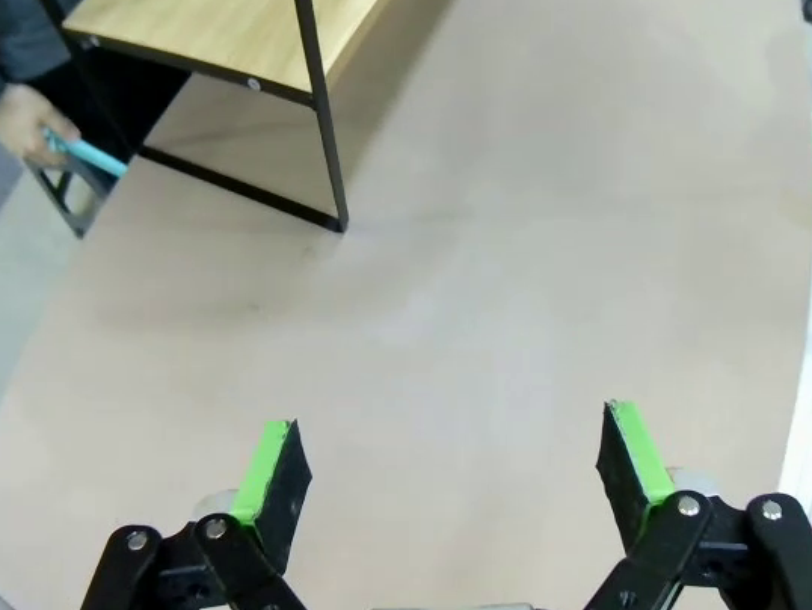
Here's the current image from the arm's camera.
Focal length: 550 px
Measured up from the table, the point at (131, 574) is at 276 mm.
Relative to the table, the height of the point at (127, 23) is 162 mm.
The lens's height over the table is 371 mm.
